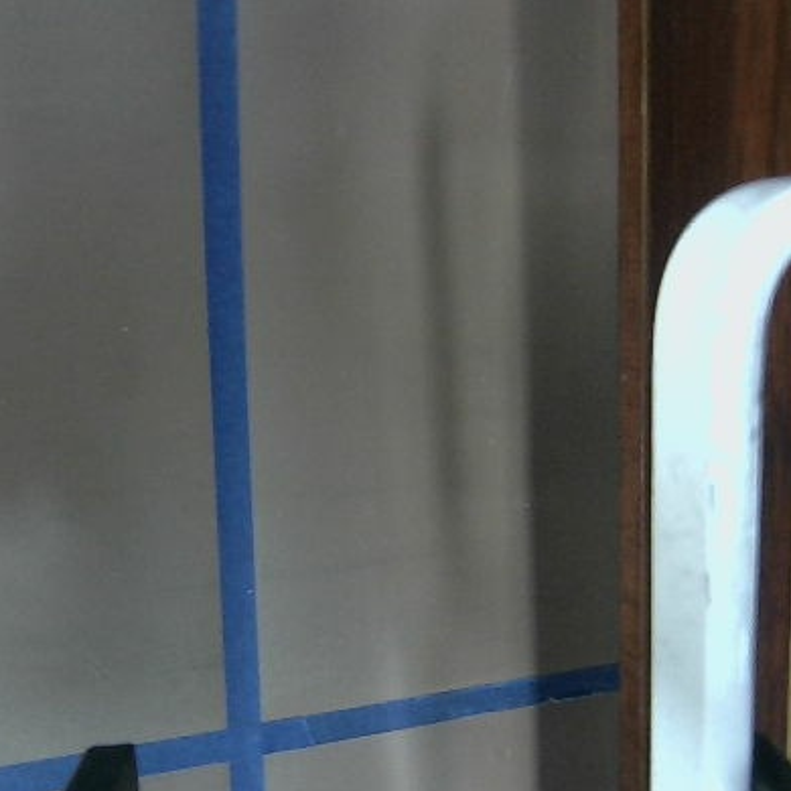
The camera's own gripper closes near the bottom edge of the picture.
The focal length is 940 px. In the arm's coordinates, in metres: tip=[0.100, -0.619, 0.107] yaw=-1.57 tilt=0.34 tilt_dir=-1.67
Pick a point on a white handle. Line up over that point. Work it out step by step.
White handle: at (733, 256)
Spot straight below the gripper: (257, 572)
Error right in the picture ≈ 0.036 m
Error up in the picture ≈ 0.084 m
Picture right, in the arm's axes = (cos(yaw), sin(yaw)) = (cos(-1.57), sin(-1.57)) = (0.001, -1.000)
Picture up, in the arm's axes = (-sin(yaw), cos(yaw)) = (1.000, 0.001)
Move = error right · picture right + error up · picture up = 0.036 · (0.001, -1.000) + 0.084 · (1.000, 0.001) = (0.084, -0.036) m
Goal = tip + move = (0.100, -0.619) + (0.084, -0.036) = (0.184, -0.655) m
Distance to move = √(0.084² + (-0.036)²) = 0.091 m
Lined up already (within 0.02 m)? 0.091 ≥ 0.02, so no
